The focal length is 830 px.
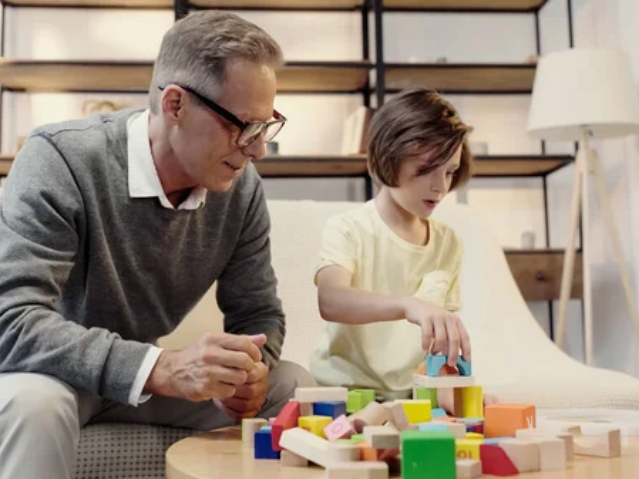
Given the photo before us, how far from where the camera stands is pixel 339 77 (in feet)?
12.7

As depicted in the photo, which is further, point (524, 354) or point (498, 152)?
point (498, 152)

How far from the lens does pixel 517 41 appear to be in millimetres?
4215

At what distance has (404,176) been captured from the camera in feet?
5.30

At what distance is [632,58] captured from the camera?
343cm

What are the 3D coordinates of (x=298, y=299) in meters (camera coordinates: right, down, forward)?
(-0.05, 0.15, 2.10)

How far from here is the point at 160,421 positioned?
1426 mm

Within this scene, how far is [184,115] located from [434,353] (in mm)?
568

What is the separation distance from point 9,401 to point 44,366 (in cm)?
9

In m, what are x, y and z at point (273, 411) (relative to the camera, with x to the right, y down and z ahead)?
(-0.08, 0.31, 1.48)

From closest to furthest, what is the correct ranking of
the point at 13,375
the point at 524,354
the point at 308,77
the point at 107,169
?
the point at 13,375 → the point at 107,169 → the point at 524,354 → the point at 308,77

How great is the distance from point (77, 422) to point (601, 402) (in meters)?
1.03

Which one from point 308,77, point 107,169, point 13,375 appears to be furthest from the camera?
point 308,77

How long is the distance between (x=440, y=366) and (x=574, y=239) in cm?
232

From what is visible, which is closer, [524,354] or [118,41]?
[524,354]

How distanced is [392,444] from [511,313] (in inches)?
52.9

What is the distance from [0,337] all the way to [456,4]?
11.1 ft

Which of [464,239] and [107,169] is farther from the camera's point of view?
[464,239]

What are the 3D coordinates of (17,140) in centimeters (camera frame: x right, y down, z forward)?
(-139, -46, 383)

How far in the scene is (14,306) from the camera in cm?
119

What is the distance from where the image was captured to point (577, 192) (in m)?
3.30

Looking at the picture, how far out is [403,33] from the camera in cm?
415

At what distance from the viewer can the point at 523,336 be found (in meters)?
2.05
